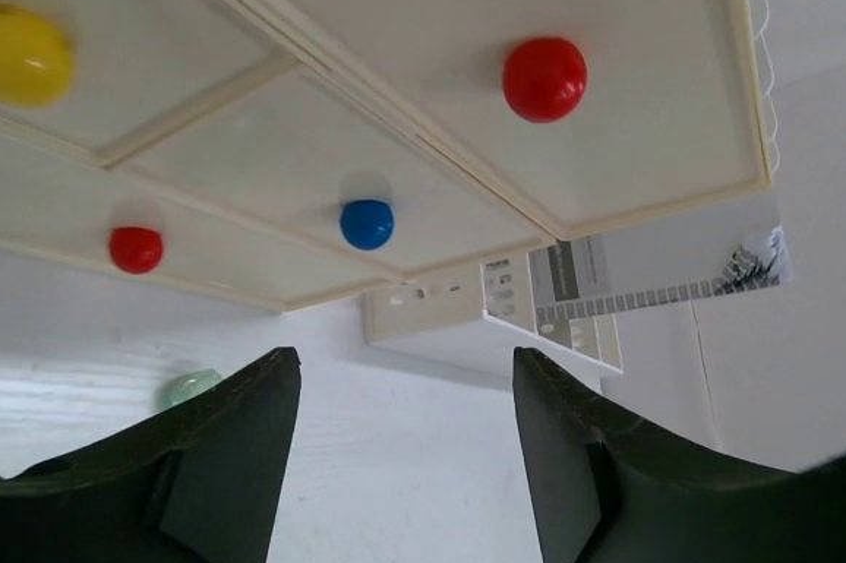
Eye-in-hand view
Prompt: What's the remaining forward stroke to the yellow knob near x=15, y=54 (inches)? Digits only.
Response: 0.9

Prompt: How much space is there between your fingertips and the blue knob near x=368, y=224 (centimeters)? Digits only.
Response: 6.5

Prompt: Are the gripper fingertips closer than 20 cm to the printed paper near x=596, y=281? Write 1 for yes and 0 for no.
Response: 0

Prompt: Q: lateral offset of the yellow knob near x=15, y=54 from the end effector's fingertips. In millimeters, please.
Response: left 72

